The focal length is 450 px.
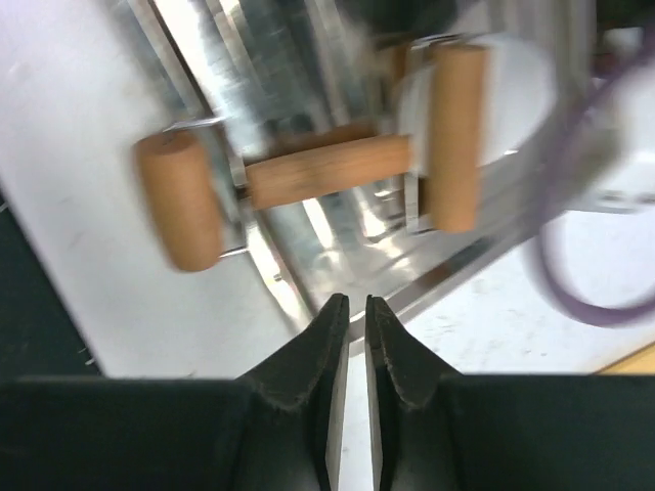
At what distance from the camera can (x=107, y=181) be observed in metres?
0.208

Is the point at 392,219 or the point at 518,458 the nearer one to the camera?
the point at 518,458

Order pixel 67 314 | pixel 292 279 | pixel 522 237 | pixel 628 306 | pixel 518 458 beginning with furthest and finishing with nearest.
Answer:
pixel 628 306 > pixel 522 237 > pixel 292 279 > pixel 67 314 > pixel 518 458

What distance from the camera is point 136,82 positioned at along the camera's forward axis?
0.197 metres

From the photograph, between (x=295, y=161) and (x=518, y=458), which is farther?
(x=295, y=161)

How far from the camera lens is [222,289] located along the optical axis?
0.253m

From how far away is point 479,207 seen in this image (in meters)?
0.309

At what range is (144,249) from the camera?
0.227 meters

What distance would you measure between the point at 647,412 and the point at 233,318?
0.808 ft

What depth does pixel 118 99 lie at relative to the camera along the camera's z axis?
19.7cm

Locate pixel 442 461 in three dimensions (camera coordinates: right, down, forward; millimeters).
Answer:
(10, 19, 39)

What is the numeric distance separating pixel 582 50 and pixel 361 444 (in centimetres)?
33.5

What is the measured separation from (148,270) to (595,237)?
1.202 feet

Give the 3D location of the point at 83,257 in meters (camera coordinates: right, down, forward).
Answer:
(-0.114, 0.006, 0.216)

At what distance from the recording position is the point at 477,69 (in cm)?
22.1

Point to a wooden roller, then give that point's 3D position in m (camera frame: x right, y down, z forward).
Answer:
(328,169), at (0.001, -0.038, 0.220)

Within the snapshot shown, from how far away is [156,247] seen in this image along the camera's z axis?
228mm

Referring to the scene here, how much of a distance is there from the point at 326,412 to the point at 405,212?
8.28 inches
